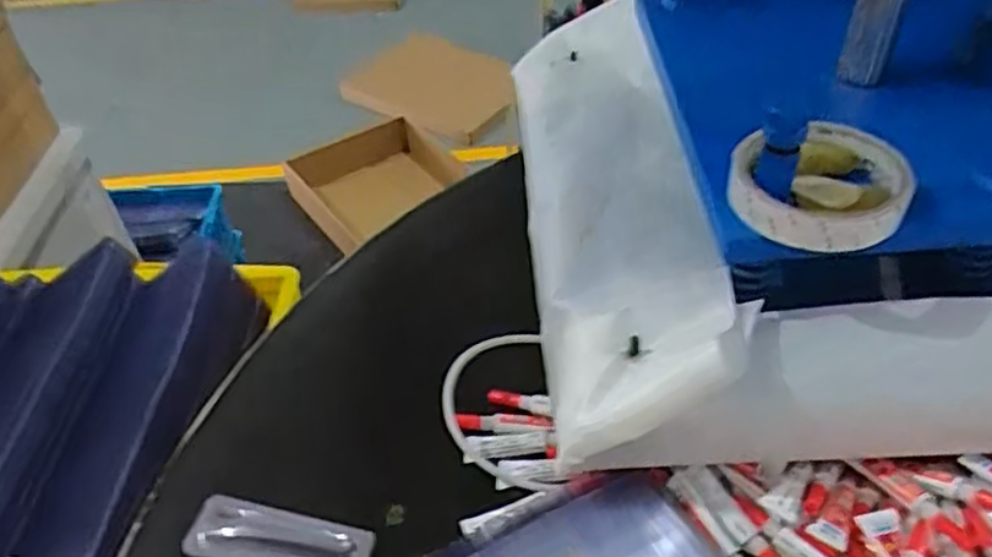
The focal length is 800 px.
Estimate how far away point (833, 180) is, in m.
0.40
